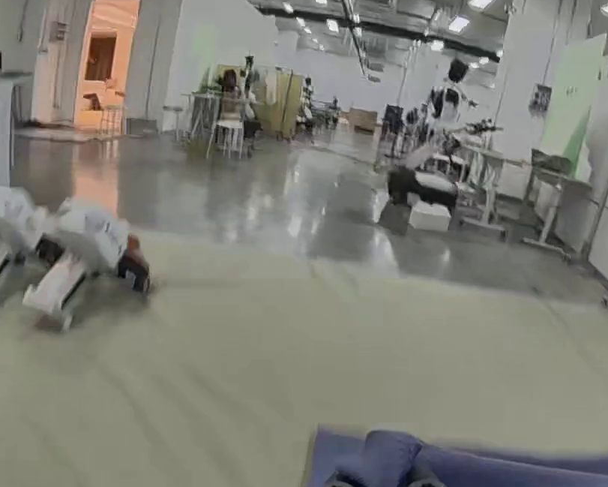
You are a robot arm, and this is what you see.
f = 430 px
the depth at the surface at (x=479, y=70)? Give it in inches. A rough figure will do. 257 in.
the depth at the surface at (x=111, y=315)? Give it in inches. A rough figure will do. 27 in.
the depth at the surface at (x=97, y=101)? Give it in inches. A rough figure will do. 260 in.
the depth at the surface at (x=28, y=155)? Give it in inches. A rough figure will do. 214 in.
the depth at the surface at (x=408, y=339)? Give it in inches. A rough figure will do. 28 in.
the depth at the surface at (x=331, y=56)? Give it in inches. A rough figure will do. 281 in.
